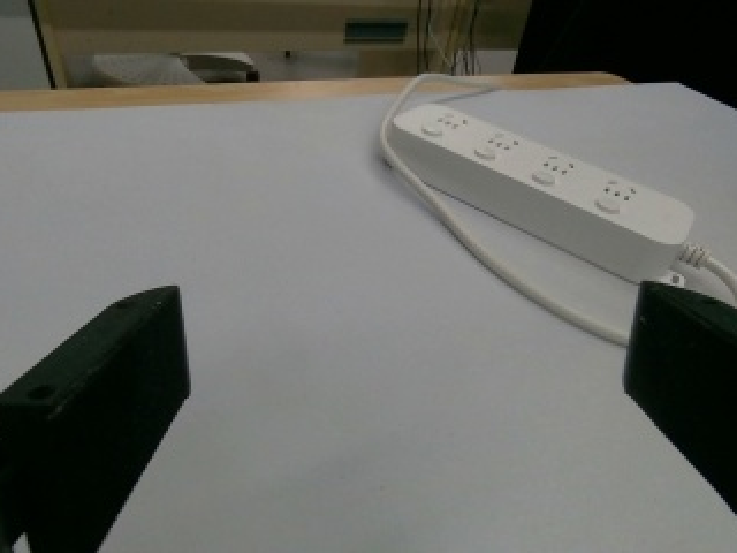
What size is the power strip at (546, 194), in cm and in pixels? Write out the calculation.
Real size ≈ 19.4 cm
Edges: (392, 128), (679, 251)
Apparent size = √((679 - 392)² + (251 - 128)²) = 312 px
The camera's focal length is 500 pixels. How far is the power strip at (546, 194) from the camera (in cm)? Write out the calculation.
Depth = focal length · real size / apparent size = 500 · 19.4 / 312 = 31.1 cm
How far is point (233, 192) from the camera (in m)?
0.319
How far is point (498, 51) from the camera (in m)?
1.739
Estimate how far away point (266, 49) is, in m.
1.399
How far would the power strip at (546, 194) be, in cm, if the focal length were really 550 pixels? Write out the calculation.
Depth = focal length · real size / apparent size = 550 · 19.4 / 312 = 34.2 cm
